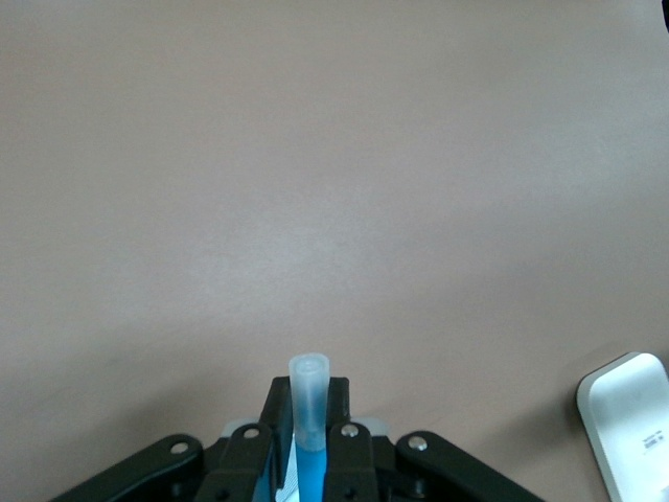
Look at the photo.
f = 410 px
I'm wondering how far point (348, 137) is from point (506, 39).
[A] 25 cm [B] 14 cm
A
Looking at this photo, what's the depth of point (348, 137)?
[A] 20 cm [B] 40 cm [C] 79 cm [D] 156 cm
B
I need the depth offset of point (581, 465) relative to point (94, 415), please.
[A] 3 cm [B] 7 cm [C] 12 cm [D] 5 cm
C
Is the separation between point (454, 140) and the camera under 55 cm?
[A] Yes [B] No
A
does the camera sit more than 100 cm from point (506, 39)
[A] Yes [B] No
B
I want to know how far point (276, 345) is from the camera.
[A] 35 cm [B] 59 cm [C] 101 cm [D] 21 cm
A
